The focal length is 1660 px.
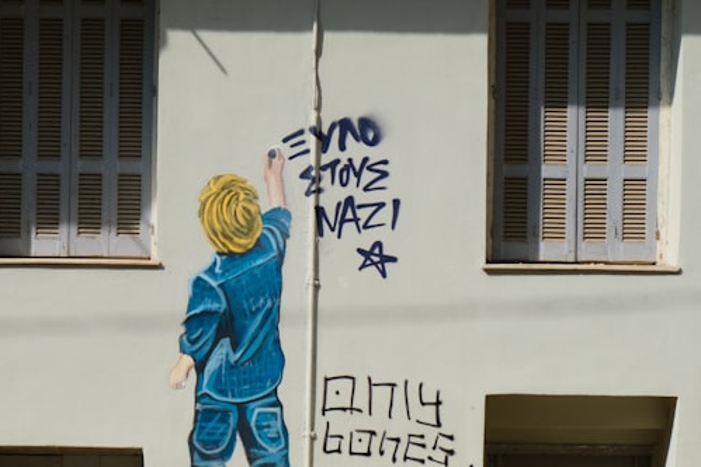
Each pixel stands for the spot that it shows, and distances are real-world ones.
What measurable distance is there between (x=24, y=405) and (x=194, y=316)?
46.2 inches

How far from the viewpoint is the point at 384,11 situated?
10084mm

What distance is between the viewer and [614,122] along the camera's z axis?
10.4 meters

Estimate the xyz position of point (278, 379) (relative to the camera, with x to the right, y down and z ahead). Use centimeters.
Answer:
(-43, 88, 1002)

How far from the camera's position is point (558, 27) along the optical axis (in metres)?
10.4

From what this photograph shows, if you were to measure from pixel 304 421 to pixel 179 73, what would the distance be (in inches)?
88.0

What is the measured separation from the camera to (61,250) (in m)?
10.4

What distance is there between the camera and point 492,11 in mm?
10291

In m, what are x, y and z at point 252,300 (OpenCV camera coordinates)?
(-0.59, 0.41, 10.03)

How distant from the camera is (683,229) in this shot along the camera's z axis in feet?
33.0

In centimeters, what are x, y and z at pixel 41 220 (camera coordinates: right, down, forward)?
(-193, -8, 1038)

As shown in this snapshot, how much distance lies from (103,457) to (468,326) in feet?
7.96

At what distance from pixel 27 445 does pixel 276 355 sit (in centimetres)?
161

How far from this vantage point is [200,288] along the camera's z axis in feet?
32.9

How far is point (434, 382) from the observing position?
10030mm

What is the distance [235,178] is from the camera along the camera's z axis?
1005 cm

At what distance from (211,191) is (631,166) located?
2626 millimetres

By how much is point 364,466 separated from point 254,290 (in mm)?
1253
